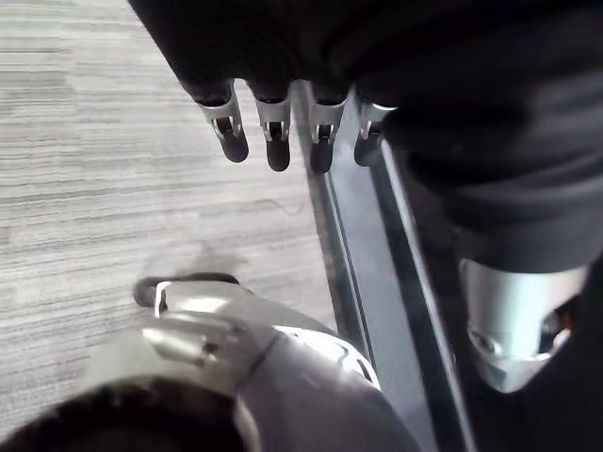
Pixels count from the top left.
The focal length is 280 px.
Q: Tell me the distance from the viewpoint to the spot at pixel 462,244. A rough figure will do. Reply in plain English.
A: The spot at pixel 462,244 appears at a camera distance of 86mm.
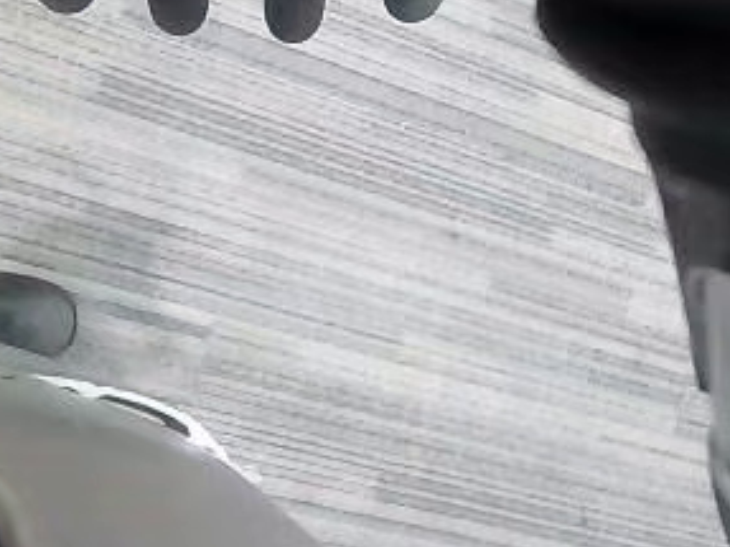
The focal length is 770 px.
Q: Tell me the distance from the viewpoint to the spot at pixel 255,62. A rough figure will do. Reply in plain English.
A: The spot at pixel 255,62 appears at a camera distance of 626mm.
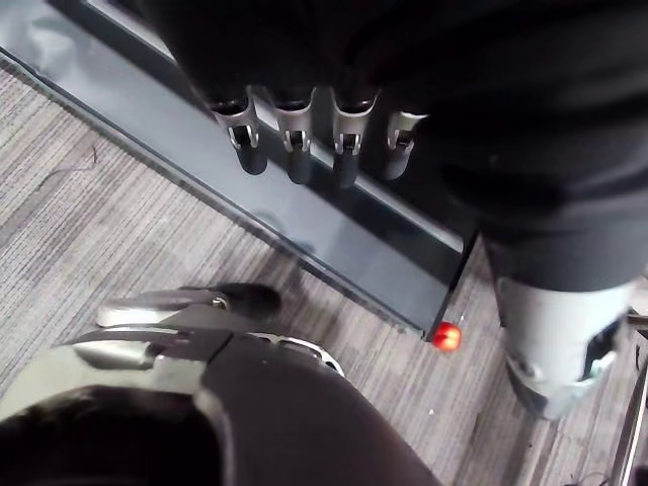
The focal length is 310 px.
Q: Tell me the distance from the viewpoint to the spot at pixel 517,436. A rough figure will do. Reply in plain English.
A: The spot at pixel 517,436 appears at a camera distance of 710mm.
